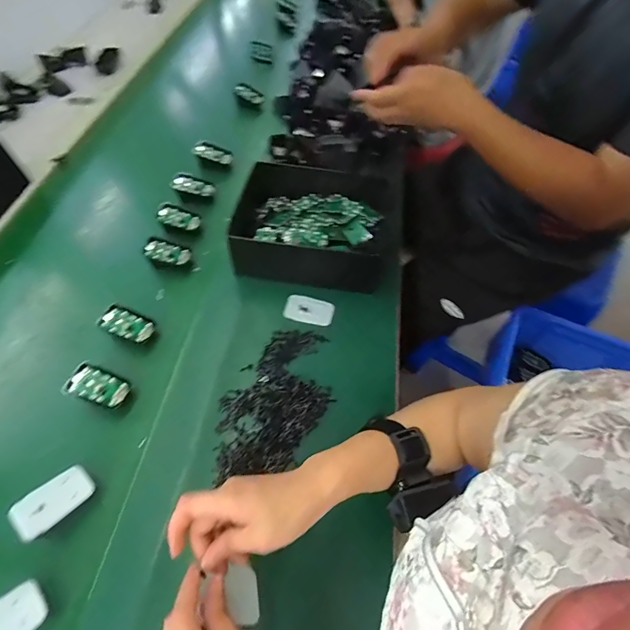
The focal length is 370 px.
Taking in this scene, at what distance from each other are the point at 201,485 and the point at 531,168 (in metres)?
0.61

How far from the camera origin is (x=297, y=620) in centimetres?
36.5

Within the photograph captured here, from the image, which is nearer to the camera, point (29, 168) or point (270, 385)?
point (270, 385)

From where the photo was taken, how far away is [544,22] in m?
0.56

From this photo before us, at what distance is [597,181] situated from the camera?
0.50 metres

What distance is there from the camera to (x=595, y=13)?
445mm

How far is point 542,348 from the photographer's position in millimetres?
790

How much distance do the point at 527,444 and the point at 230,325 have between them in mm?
418

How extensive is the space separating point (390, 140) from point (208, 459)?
636 mm

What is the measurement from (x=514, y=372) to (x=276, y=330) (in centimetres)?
54.5

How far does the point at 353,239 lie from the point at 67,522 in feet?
1.74

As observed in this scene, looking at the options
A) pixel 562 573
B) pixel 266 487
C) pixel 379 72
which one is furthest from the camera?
pixel 379 72

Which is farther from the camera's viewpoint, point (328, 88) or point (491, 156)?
point (328, 88)

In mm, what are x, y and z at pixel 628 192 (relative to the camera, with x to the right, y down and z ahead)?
(412, -162, 490)

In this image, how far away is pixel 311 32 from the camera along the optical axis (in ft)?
2.98

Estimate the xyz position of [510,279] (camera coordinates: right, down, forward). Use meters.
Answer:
(0.376, -0.069, 0.715)

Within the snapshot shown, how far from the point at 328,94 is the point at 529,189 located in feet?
1.42

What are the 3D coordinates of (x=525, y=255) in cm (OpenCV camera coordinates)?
(38.7, -10.9, 68.2)

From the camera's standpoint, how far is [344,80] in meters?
0.74

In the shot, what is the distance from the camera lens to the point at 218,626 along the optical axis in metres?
0.28

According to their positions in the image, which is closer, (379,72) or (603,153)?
(603,153)

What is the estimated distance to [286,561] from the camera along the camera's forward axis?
1.290 feet

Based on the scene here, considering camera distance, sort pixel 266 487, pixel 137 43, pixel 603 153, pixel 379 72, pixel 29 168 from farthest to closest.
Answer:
pixel 137 43 → pixel 29 168 → pixel 379 72 → pixel 603 153 → pixel 266 487
